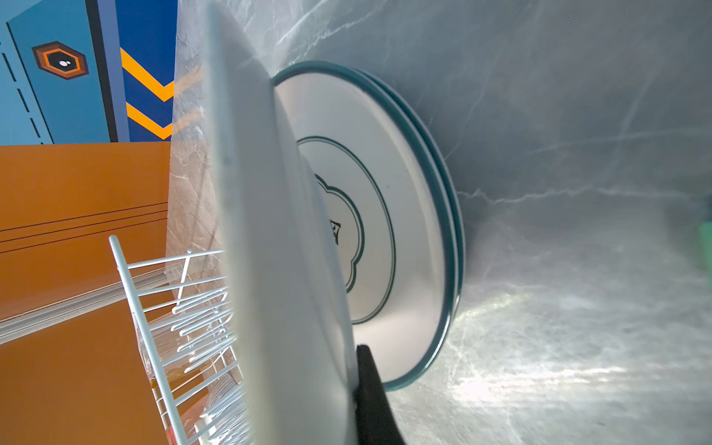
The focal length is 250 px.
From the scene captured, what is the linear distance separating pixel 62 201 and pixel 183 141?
0.294m

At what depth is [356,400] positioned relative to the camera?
0.073 metres

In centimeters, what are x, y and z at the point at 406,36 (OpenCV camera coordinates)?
(2.8, -7.9, 11.8)

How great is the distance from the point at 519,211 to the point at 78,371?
107.6cm

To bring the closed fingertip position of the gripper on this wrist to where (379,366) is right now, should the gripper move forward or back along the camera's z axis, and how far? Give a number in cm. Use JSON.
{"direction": "forward", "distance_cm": 3.5}

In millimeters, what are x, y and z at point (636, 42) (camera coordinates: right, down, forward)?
(84, -47, 72)

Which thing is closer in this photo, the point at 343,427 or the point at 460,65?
the point at 343,427

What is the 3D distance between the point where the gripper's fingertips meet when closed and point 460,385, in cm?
8.6

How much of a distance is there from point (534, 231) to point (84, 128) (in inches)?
22.43

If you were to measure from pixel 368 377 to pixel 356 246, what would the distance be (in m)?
0.074

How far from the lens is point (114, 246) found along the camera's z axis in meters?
0.189

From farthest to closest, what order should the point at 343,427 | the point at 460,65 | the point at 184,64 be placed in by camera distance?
the point at 184,64 → the point at 460,65 → the point at 343,427

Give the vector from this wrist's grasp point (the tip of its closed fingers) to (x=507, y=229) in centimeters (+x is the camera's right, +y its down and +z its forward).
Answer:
(6.9, -4.5, 1.1)

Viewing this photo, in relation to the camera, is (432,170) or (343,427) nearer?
(343,427)

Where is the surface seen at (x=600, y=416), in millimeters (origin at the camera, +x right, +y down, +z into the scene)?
(99, 73, 97)

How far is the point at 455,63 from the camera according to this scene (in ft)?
0.348

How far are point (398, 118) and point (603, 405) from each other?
12.9 cm

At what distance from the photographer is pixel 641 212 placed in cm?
7.9

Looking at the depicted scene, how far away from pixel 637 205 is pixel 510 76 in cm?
5.7

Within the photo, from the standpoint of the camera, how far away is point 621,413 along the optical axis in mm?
93

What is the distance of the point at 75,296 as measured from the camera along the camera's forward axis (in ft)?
2.377

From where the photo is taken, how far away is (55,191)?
440mm

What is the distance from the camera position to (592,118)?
8.2cm

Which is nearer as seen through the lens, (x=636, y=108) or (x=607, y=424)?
(x=636, y=108)

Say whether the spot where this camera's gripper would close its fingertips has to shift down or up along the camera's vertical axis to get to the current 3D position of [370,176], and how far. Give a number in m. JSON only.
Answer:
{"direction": "up", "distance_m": 0.067}

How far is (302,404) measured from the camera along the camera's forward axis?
0.207 feet

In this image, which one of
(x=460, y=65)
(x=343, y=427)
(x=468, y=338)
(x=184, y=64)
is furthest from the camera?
(x=184, y=64)
